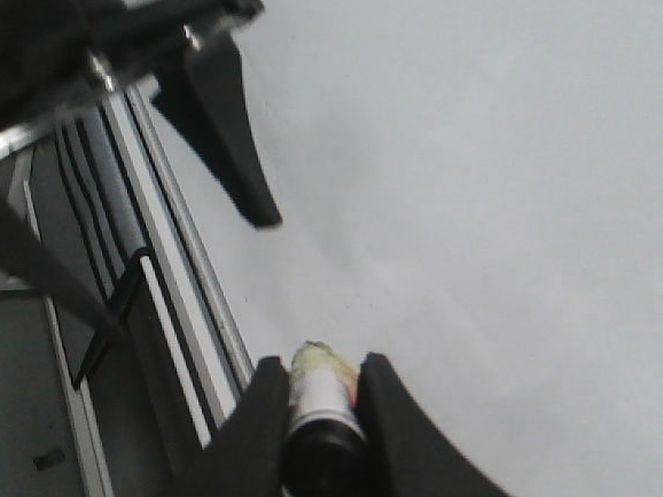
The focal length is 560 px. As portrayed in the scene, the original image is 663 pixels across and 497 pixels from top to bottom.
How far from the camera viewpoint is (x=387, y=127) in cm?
31.9

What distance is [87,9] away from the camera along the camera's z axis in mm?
165

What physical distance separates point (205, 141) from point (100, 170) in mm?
517

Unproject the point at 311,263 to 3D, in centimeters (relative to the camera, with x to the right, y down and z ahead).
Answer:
(-1.3, 1.0, 37.2)

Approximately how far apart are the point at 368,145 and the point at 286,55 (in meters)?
0.110

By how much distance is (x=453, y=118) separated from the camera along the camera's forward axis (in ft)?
0.933

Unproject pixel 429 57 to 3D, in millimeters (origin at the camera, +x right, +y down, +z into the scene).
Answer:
(51, -100, 295)

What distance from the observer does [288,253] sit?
39.2cm

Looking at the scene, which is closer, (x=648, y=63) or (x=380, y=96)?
(x=648, y=63)

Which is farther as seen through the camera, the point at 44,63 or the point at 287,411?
the point at 44,63

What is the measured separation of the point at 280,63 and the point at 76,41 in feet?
0.792

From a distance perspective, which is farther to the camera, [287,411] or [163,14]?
[163,14]

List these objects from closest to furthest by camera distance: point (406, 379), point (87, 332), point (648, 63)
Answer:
point (648, 63), point (406, 379), point (87, 332)

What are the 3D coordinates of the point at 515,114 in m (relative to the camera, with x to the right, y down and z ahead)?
(0.084, -0.061, 0.258)

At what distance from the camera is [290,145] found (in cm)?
38.8

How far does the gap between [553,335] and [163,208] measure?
0.419 metres

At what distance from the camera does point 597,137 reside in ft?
0.760

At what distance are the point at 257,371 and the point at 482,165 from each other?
20.0cm

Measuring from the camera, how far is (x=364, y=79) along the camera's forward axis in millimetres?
333

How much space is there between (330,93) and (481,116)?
116mm

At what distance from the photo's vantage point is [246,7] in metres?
0.196

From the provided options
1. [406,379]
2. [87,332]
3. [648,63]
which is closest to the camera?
[648,63]

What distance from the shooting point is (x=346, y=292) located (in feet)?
1.133
